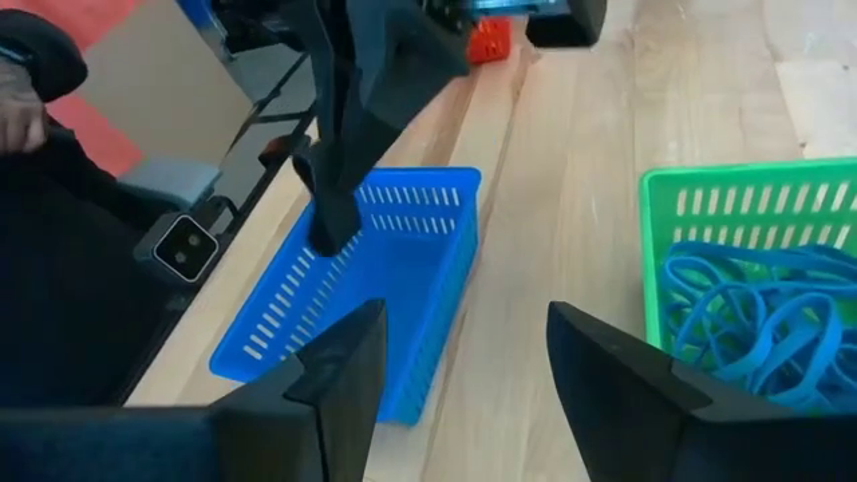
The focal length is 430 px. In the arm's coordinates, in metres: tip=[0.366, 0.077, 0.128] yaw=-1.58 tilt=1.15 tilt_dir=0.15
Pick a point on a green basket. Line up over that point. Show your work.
Green basket: at (763, 206)
Spot straight below the gripper: (543, 466)
Gap right in the picture: about 0.128 m
Gap up in the picture: about 0.095 m
Picture right, in the arm's axes = (cos(yaw), sin(yaw)) = (cos(-1.58), sin(-1.58)) = (-0.009, -1.000)
Picture up, in the arm's axes = (-sin(yaw), cos(yaw)) = (1.000, -0.009)
Move = gap right * picture right + gap up * picture up = 0.128 * (-0.009, -1.000) + 0.095 * (1.000, -0.009) = (0.094, -0.129) m
Goal = tip + move = (0.366, 0.077) + (0.094, -0.129) = (0.460, -0.052) m
Length of the move = sqrt(0.094^2 + (-0.129)^2) = 0.160 m
Lined up before the move (within 0.02 m)? 0.160 >= 0.02, so no
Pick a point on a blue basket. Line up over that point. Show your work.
Blue basket: at (403, 263)
Spot straight below the gripper: (543, 466)
Gap right in the picture: about -0.072 m
Gap up in the picture: about 0.134 m
Picture right, in the arm's axes = (cos(yaw), sin(yaw)) = (cos(-1.58), sin(-1.58)) = (-0.009, -1.000)
Picture up, in the arm's axes = (-sin(yaw), cos(yaw)) = (1.000, -0.009)
Move = gap right * picture right + gap up * picture up = -0.072 * (-0.009, -1.000) + 0.134 * (1.000, -0.009) = (0.135, 0.071) m
Goal = tip + move = (0.366, 0.077) + (0.135, 0.071) = (0.501, 0.148) m
Length of the move = sqrt(0.135^2 + 0.071^2) = 0.153 m
Lined up before the move (within 0.02 m)? 0.153 >= 0.02, so no
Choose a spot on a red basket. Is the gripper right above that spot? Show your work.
Red basket: at (489, 47)
Spot straight below the gripper: (543, 466)
Gap right in the picture: about 0.017 m (measured in the arm's xy plane; from this camera angle, the point appears left of the landing spot)
Gap up in the picture: about 0.372 m
Picture right, in the arm's axes = (cos(yaw), sin(yaw)) = (cos(-1.58), sin(-1.58)) = (-0.009, -1.000)
Picture up, in the arm's axes = (-sin(yaw), cos(yaw)) = (1.000, -0.009)
Move = gap right * picture right + gap up * picture up = 0.017 * (-0.009, -1.000) + 0.372 * (1.000, -0.009) = (0.372, -0.020) m
Goal = tip + move = (0.366, 0.077) + (0.372, -0.020) = (0.738, 0.057) m
Length of the move = sqrt(0.372^2 + (-0.020)^2) = 0.373 m
Lined up (within 0.02 m)? 0.373 >= 0.02, so no
